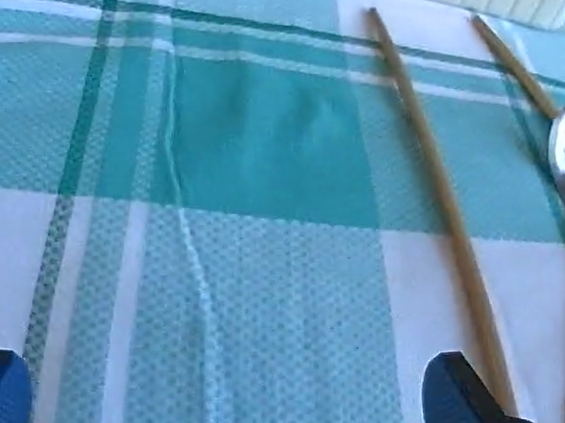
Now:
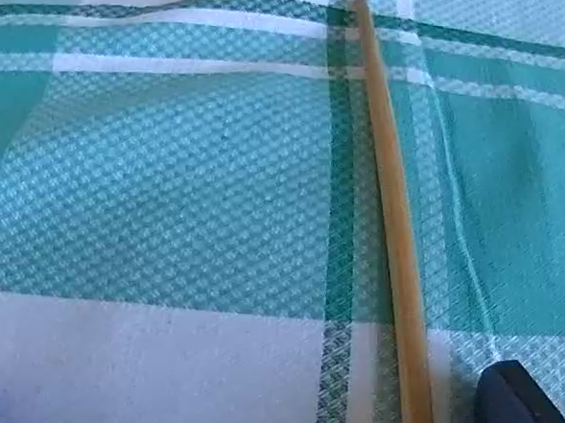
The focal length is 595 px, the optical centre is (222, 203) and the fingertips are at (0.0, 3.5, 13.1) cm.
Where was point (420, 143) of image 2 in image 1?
[150, 88]
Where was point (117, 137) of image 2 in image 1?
out of view
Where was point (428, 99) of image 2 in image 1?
[165, 59]
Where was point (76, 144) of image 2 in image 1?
out of view
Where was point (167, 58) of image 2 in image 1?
out of view
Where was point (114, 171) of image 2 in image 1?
out of view
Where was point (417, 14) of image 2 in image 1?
[174, 3]
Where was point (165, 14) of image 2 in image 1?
out of view
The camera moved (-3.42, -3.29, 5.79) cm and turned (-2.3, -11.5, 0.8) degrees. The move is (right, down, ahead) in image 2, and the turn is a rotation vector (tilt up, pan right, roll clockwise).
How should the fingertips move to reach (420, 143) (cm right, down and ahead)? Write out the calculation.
In image 1: (150, 88)
Lens distortion: small
With the camera's turn undone = (150, 88) rotated by (2.3, 11.5, -0.8) degrees = (268, 64)
Shift in x = 268 - 420 = -152 px
Pixels from centre = 268 - 222 = 46 px
Depth = (focal length * move right - pixels from centre * move ahead) / shift = (595 * (-3.42) - 46 * 5.79) / (-152) = (-2034.9 - 266.34) / (-152) = -2301.24 / (-152) = 15.1 cm
Right of the camera ~ 5.2 cm
Down from the camera ~ -1.6 cm
From the fingertips = (right, down, depth) - fingertips = (5.2, -1.6, 15.1) - (0.0, 3.5, 13.1) = (5.2, -5.1, 2.0) cm
Would closing now pinch that exact spot? no
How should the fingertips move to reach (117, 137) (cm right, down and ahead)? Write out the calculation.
In image 1: out of view, so can't triangulate
Depth by eye ~ 14.4 cm
Right of the camera = (x - centre x) * depth / focal length = (117 - 222) * 14.4 / 595 = -2.5 cm
Down from the camera = (y - centre y) * depth / focal length = (137 - 203) * 14.4 / 595 = -1.6 cm
From the fingertips = (right, down, depth) - fingertips = (-2.5, -1.6, 14.4) - (0.0, 3.5, 13.1) = (-2.5, -5.1, 1.3) cm
Would closing now pinch that exact spot? no
